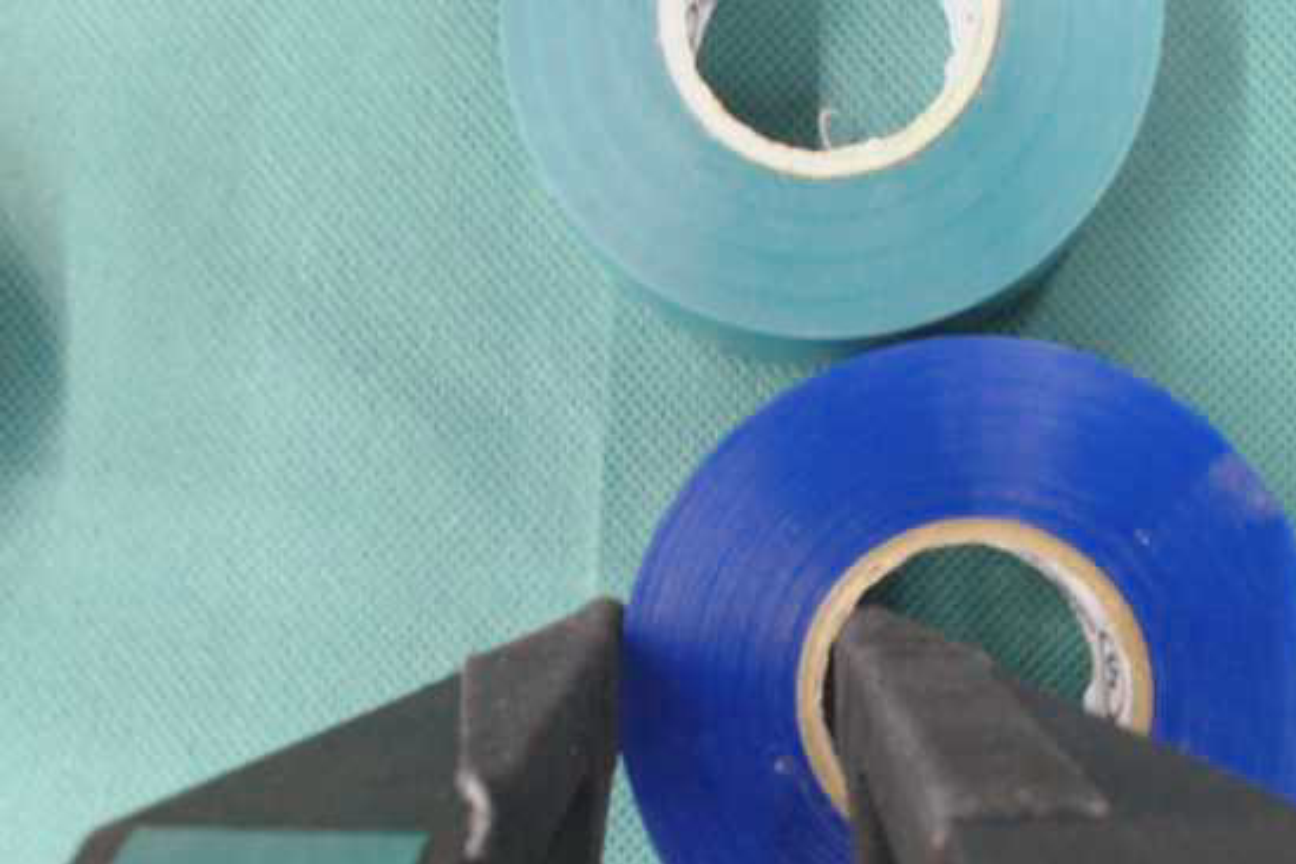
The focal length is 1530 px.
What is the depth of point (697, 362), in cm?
18.4
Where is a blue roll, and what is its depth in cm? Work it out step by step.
Pixel: (879, 237)
Opposite edges: (539, 172), (1117, 172)
Apparent span = 1117 − 539 = 578 px
Real span ≈ 6.2 cm
Depth = focal length × real span / apparent span = 1530 × 6.2 / 578 = 16.4 cm
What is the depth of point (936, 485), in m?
0.15
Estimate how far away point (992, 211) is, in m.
0.16
